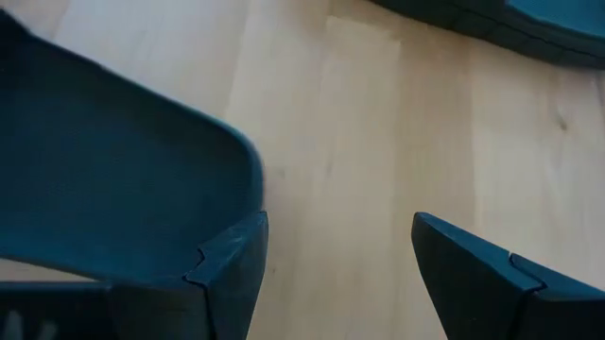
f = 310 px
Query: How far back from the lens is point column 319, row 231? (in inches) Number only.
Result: 6.0
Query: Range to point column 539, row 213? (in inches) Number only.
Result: 6.9
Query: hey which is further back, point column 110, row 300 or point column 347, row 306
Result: point column 347, row 306
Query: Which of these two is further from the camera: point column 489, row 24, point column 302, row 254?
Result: point column 489, row 24
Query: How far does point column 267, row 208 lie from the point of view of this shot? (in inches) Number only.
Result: 6.0
